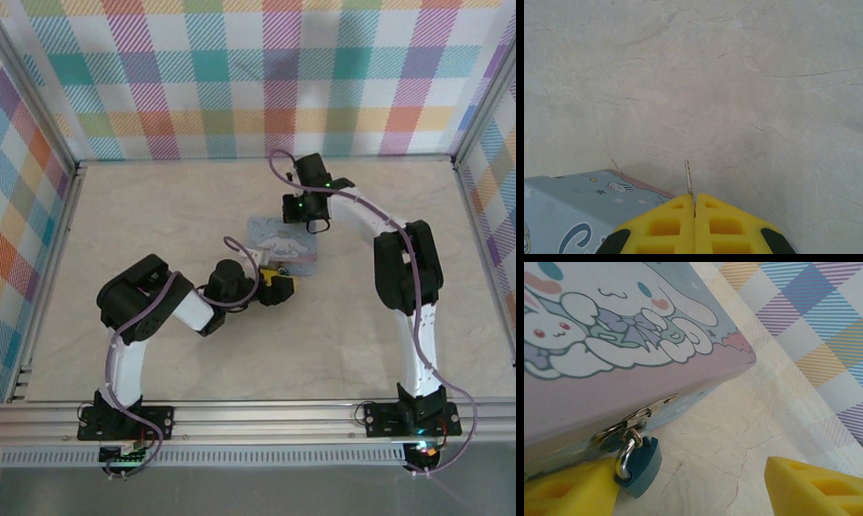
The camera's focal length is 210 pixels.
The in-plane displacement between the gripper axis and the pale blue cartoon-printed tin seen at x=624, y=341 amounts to 1.9 centimeters to the left and 5.9 centimeters up.
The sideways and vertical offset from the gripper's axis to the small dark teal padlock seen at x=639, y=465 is 2.1 centimeters to the left and 0.7 centimeters up.
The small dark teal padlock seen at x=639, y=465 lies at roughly 8.4 centimeters from the camera.
